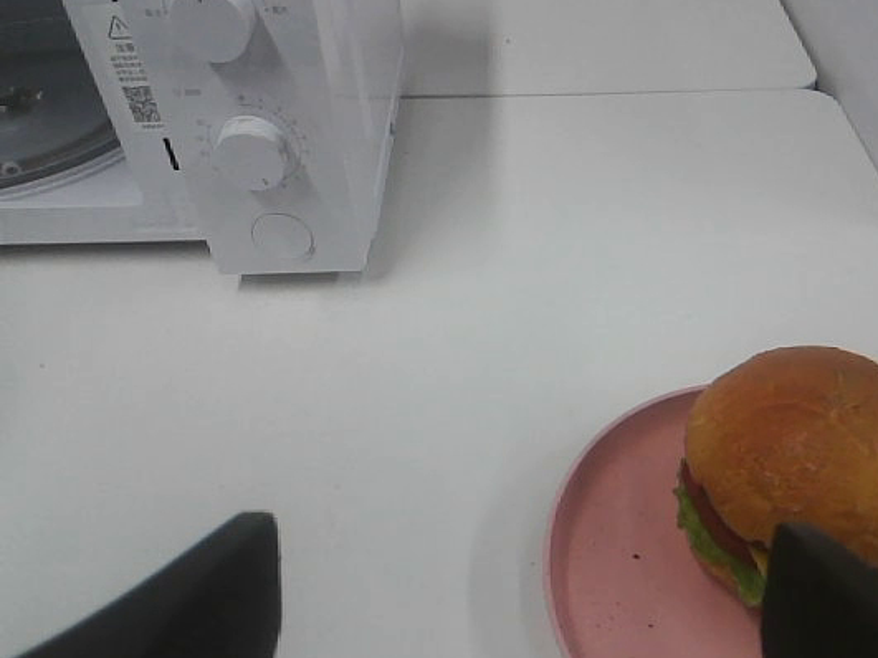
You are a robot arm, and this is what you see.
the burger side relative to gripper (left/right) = Right
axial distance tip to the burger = 0.172m
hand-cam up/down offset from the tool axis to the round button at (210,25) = 0.079m up
